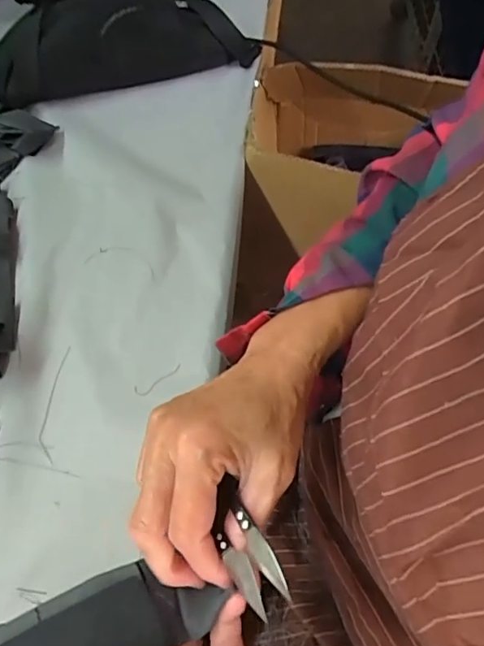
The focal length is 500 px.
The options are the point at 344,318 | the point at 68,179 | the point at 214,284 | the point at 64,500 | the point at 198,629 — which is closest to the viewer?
the point at 198,629

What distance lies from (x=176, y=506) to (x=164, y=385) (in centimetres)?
18.3

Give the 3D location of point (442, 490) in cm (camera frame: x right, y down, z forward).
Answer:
(8.1, 6.7, 20.3)

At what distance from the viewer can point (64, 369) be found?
415mm

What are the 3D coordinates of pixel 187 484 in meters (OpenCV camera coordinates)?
(-0.025, 0.075, 0.233)

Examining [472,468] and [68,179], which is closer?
[472,468]

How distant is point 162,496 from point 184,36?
0.528 meters

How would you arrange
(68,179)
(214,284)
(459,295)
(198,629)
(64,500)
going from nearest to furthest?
(459,295) < (198,629) < (64,500) < (214,284) < (68,179)

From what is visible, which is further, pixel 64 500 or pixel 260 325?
pixel 64 500

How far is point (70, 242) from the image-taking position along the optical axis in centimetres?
47.2

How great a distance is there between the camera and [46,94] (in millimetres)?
562

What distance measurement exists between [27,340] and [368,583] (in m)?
0.324

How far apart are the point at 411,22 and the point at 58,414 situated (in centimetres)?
204.6

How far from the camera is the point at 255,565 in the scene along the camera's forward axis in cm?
22.8

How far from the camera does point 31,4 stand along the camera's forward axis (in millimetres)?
563

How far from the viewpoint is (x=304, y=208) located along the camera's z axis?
22.43 inches

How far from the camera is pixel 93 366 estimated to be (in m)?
0.417

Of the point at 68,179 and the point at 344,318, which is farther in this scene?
the point at 68,179

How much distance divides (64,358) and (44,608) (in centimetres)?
21.2

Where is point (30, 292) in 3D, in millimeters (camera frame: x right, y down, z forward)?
(-192, -27, 453)

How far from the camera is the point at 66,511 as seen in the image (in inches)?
14.34

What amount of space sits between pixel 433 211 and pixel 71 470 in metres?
0.308

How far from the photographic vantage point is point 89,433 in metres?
0.391
